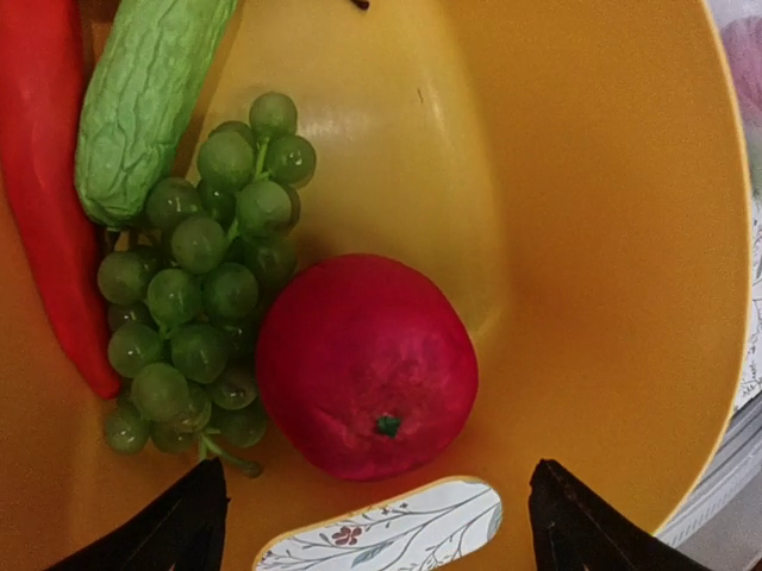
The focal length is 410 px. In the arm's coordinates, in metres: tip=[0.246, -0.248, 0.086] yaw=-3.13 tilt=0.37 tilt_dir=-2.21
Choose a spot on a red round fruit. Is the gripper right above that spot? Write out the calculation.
Red round fruit: pixel (368, 362)
Where the gripper would land: (367, 457)
Offset right in the image ≈ 0.000 m
Offset up in the image ≈ 0.029 m
Image right, in the arm's axes = (cos(yaw), sin(yaw)) = (cos(-3.13), sin(-3.13)) = (-1.000, -0.012)
Image up, in the arm's axes = (-sin(yaw), cos(yaw)) = (0.012, -1.000)
Move = offset right × image right + offset up × image up = 0.000 × (-1.000, -0.012) + 0.029 × (0.012, -1.000) = (0.000, -0.029) m
Target = tip + move = (0.246, -0.248) + (0.000, -0.029) = (0.246, -0.277) m
Length of the move = √(0.000² + (-0.029)²) = 0.029 m
Lined up (within 0.02 m)? 0.029 ≥ 0.02, so no
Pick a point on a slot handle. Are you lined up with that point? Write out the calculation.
Slot handle: pixel (381, 529)
Where the gripper would land: (367, 457)
Offset right in the image ≈ 0.021 m
Offset up in the image ≈ -0.099 m
Image right, in the arm's axes = (cos(yaw), sin(yaw)) = (cos(-3.13), sin(-3.13)) = (-1.000, -0.012)
Image up, in the arm's axes = (-sin(yaw), cos(yaw)) = (0.012, -1.000)
Move = offset right × image right + offset up × image up = 0.021 × (-1.000, -0.012) + (-0.099) × (0.012, -1.000) = (-0.022, 0.099) m
Target = tip + move = (0.246, -0.248) + (-0.022, 0.099) = (0.224, -0.149) m
Length of the move = √((-0.022)² + 0.099²) = 0.101 m
Lined up (within 0.02 m)? 0.101 ≥ 0.02, so no
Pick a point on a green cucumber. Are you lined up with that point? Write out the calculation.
Green cucumber: pixel (144, 95)
Where the gripper would land: (367, 457)
Offset right in the image ≈ -0.066 m
Offset up in the image ≈ 0.107 m
Image right, in the arm's axes = (cos(yaw), sin(yaw)) = (cos(-3.13), sin(-3.13)) = (-1.000, -0.012)
Image up, in the arm's axes = (-sin(yaw), cos(yaw)) = (0.012, -1.000)
Move = offset right × image right + offset up × image up = -0.066 × (-1.000, -0.012) + 0.107 × (0.012, -1.000) = (0.067, -0.106) m
Target = tip + move = (0.246, -0.248) + (0.067, -0.106) = (0.313, -0.354) m
Length of the move = √(0.067² + (-0.106)²) = 0.125 m
Lined up (within 0.02 m)? 0.125 ≥ 0.02, so no
